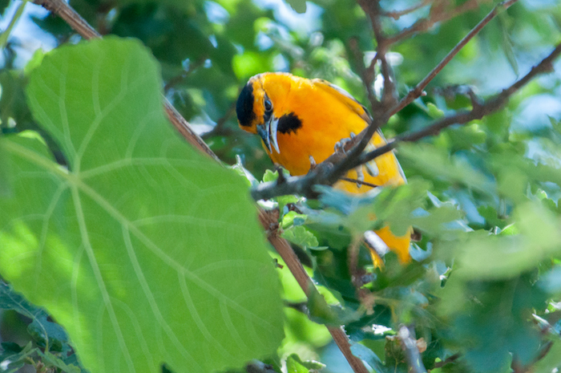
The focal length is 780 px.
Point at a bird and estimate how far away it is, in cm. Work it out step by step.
Position in the image: (317, 136)
Endpoints: (255, 75), (409, 233)
Span in pixels = √((409 - 255)² + (233 - 75)²) = 221 px
True span ≈ 11.5 cm
Depth = focal length · true span / span in pixels = 780 · 11.5 / 221 = 40.6 cm
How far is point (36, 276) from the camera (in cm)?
22.8
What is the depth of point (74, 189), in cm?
23.0
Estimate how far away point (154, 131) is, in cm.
22.6
